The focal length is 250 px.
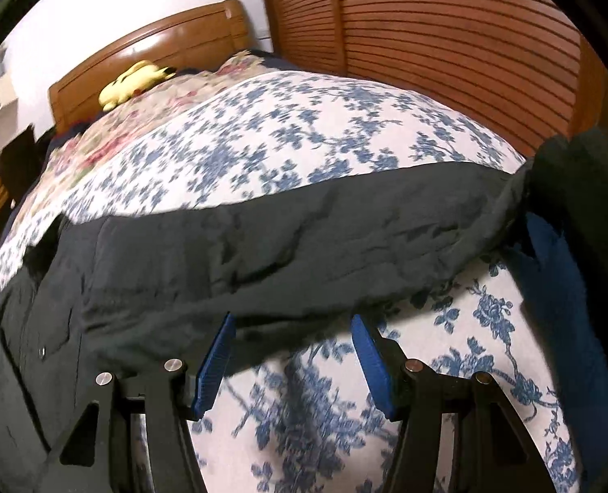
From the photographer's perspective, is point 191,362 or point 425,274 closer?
point 191,362

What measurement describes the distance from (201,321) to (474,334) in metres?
0.190

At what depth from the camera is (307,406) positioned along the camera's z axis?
147 millimetres

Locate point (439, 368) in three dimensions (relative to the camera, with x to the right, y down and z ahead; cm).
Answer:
(8.8, 7.8, 13.9)

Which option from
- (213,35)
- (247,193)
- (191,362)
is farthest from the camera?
(213,35)

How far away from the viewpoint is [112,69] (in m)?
1.049

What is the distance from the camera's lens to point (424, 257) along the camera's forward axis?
0.553 ft

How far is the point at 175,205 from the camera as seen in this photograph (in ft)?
1.072

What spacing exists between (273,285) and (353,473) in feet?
0.454

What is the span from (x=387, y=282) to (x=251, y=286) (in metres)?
0.093

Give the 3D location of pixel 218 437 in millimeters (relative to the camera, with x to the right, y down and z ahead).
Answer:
(-59, 134, 140)

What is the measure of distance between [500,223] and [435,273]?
0.071 metres

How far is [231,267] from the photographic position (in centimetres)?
19.4

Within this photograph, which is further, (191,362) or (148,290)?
(148,290)

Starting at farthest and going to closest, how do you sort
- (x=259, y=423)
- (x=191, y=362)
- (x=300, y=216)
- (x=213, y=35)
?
(x=213, y=35) → (x=300, y=216) → (x=259, y=423) → (x=191, y=362)

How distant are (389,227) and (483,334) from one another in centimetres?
10.7

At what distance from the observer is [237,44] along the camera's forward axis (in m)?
1.296

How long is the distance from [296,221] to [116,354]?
0.185 meters

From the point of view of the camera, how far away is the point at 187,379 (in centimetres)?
6.9

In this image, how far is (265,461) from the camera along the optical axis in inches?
4.92

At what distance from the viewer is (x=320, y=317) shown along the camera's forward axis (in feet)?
0.531

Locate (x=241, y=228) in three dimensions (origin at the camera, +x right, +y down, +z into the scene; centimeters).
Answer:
(-5.3, -1.5, 22.0)

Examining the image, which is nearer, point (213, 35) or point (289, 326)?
point (289, 326)
